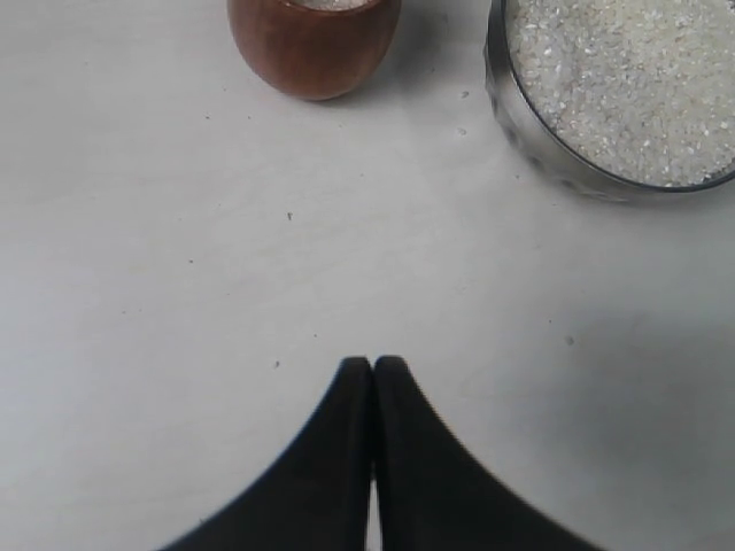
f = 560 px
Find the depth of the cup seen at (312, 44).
Roughly 8.8 in

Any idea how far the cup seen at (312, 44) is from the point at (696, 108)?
Roughly 7.0 in

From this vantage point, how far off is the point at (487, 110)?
Roughly 12.0 in

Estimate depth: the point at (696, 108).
Roughly 10.3 in

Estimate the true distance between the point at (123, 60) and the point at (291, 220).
Roughly 4.4 in

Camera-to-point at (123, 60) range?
Roughly 10.8 in

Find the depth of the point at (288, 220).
Roughly 10.8 in

